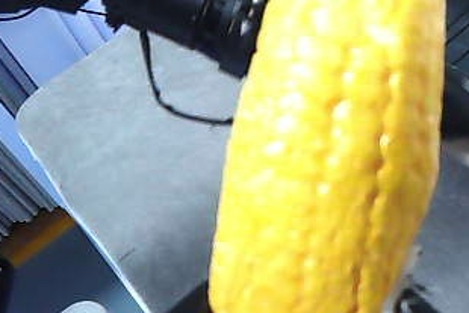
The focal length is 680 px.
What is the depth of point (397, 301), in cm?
11.9
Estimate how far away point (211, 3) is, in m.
0.304
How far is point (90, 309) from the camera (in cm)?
59.0
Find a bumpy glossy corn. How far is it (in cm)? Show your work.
Location: (330, 186)
Endpoints: (220, 207), (416, 236)
Span in pixels = sqrt((416 - 220)^2 + (236 - 207)^2) = 198 px
True span ≈ 3.3 cm
Depth = focal length * true span / span in pixels = 680 * 3.3 / 198 = 11.3 cm
